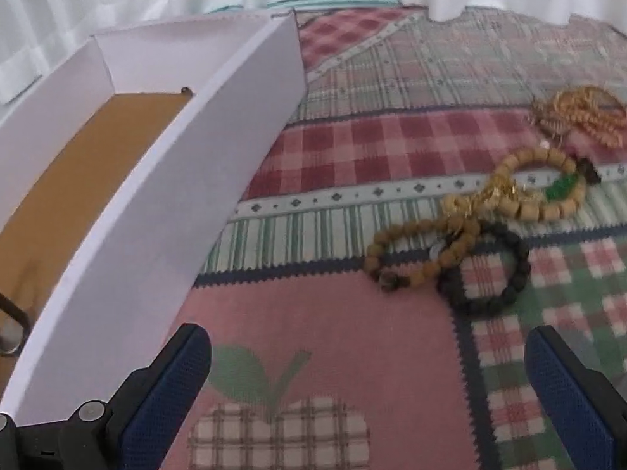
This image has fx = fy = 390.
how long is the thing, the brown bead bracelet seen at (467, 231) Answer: approximately 8.0 centimetres
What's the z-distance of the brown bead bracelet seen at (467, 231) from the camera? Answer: approximately 26.8 centimetres
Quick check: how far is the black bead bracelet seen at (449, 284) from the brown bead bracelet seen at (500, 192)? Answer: approximately 8.7 centimetres
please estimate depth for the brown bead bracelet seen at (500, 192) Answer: approximately 29.0 centimetres
